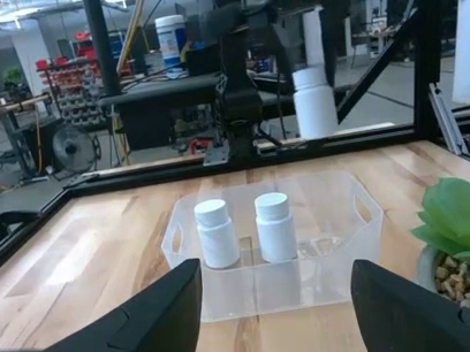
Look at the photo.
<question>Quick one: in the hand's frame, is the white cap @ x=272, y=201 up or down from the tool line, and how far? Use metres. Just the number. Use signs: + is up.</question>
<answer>-0.074</answer>
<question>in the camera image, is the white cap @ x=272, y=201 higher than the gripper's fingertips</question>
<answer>Yes.</answer>
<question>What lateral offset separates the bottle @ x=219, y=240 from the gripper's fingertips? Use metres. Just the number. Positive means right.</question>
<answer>-0.039</answer>
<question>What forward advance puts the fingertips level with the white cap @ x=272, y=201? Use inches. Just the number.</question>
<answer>11.4</answer>
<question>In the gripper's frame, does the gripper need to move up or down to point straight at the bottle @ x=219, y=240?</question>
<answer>down</answer>
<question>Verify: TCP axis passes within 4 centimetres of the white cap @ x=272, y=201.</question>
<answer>No.</answer>
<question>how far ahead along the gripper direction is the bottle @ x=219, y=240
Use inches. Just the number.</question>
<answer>11.5</answer>
